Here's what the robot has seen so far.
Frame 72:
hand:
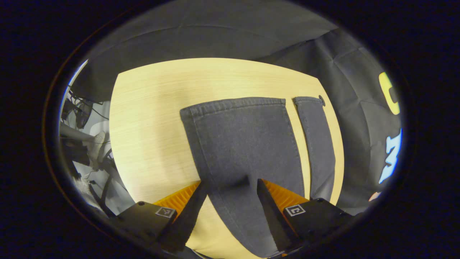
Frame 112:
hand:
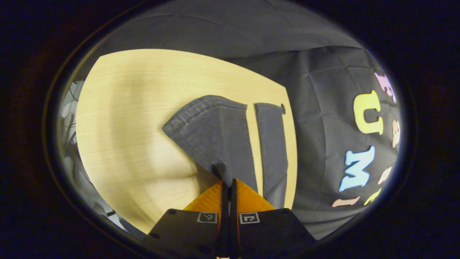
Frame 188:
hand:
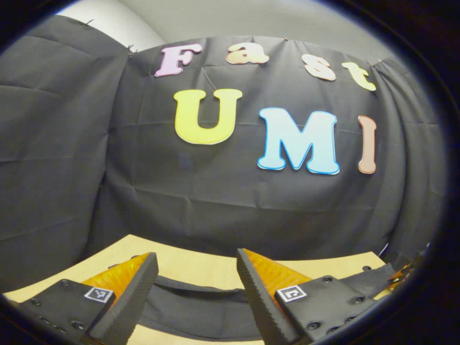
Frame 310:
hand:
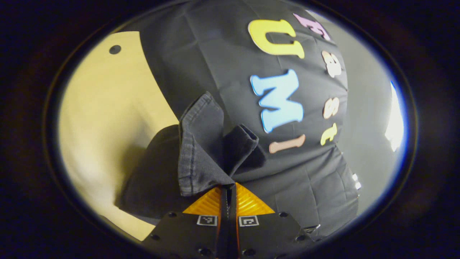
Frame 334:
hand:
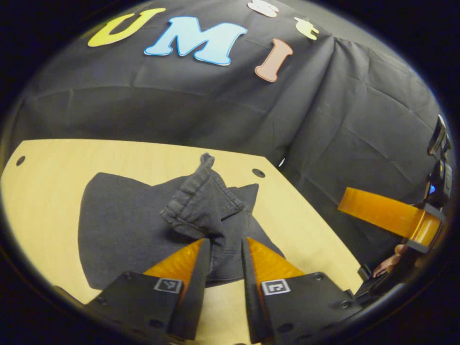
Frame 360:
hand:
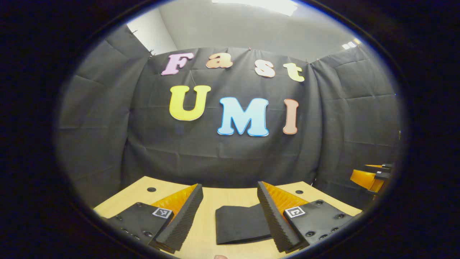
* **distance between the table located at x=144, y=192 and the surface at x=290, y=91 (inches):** 52
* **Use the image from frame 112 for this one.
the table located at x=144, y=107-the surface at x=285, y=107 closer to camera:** table located at x=144, y=107
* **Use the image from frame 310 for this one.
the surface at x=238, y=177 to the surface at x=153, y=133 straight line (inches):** 35
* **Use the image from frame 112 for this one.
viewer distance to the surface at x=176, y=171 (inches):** 7
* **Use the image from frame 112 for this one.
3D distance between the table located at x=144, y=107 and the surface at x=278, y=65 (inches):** 42
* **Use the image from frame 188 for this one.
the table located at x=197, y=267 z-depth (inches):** 18
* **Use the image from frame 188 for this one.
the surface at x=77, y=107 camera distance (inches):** 23
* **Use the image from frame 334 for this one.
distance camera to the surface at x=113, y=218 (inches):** 7
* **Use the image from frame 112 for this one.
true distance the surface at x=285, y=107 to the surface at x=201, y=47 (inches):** 30
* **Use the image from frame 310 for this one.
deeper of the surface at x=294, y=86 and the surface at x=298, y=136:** surface at x=298, y=136
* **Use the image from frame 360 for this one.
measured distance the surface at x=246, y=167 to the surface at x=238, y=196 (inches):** 10
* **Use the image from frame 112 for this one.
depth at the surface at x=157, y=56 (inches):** 6
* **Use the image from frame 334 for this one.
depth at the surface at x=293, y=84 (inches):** 25
